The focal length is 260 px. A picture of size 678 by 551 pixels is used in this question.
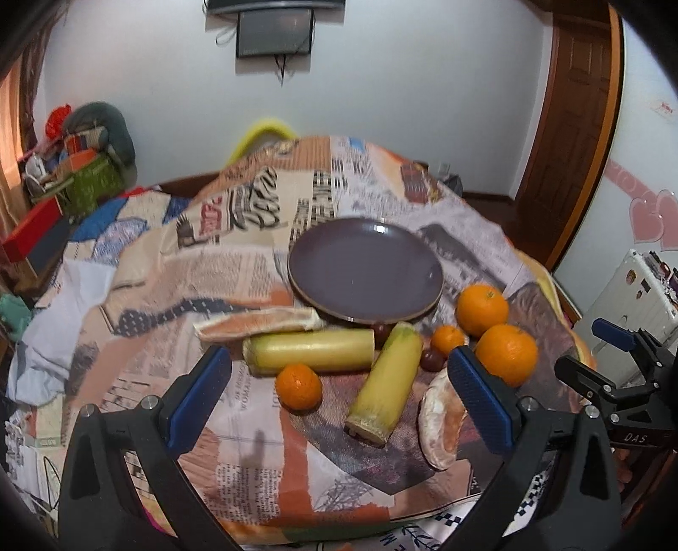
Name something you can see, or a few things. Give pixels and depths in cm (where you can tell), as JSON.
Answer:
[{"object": "printed cloth", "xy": [254, 271], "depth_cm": 30.7}, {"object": "empty purple plate", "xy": [364, 271], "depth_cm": 32.5}, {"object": "white cabinet", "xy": [627, 288]}]

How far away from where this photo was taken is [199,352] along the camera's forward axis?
0.690 feet

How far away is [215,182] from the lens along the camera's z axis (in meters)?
0.641

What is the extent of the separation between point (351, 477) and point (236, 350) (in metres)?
0.146

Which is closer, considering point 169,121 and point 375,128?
point 169,121

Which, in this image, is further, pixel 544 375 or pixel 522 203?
pixel 522 203

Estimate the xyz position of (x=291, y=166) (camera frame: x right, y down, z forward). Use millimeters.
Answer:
(-120, -263, 599)

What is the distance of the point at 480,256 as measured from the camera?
38.9 centimetres

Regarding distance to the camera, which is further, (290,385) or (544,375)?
(544,375)

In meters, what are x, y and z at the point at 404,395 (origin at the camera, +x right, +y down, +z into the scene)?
(0.049, 0.094, 0.181)

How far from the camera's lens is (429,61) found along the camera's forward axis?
3.811 ft

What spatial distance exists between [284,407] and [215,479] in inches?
3.41

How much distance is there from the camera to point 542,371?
217 mm

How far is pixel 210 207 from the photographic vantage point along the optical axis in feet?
1.364

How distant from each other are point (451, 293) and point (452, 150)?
1783 millimetres

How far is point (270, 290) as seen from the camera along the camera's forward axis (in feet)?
0.945

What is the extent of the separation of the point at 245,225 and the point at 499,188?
93.66 inches

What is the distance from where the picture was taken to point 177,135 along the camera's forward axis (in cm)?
115.4
